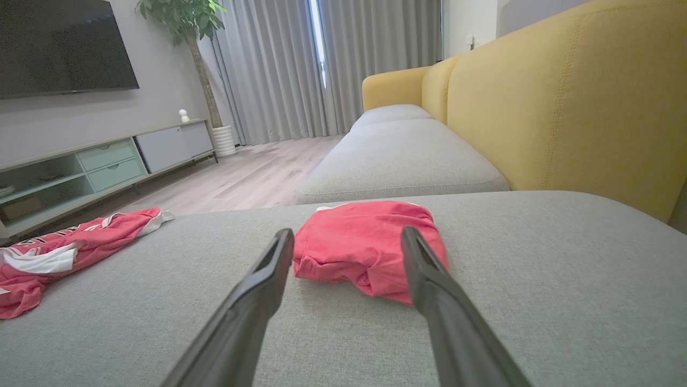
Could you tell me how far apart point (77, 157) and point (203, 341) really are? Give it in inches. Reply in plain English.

The estimated distance from point (203, 341) to point (77, 157) is 94.2 inches.

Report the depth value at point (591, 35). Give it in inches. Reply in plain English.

In camera coordinates, point (591, 35) has a depth of 17.3 inches.

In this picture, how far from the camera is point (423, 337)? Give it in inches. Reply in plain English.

Judging by eye, point (423, 337) is 8.5 inches from the camera.

